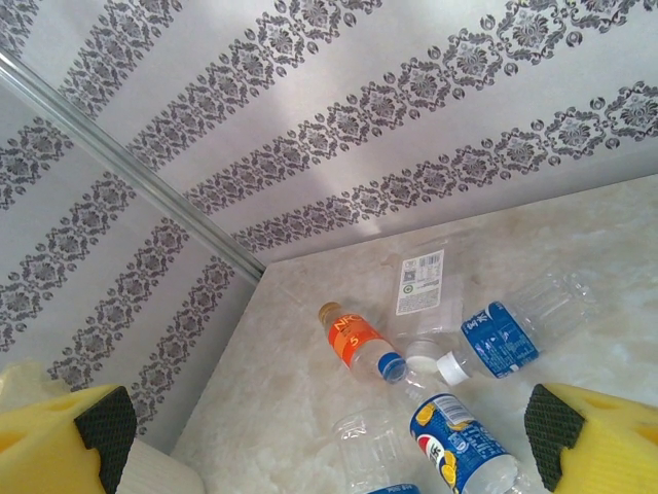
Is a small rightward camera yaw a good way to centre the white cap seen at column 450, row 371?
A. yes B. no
A
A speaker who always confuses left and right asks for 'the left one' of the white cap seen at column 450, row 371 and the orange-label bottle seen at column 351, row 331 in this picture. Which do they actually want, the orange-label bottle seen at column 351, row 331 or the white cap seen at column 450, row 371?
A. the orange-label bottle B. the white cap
B
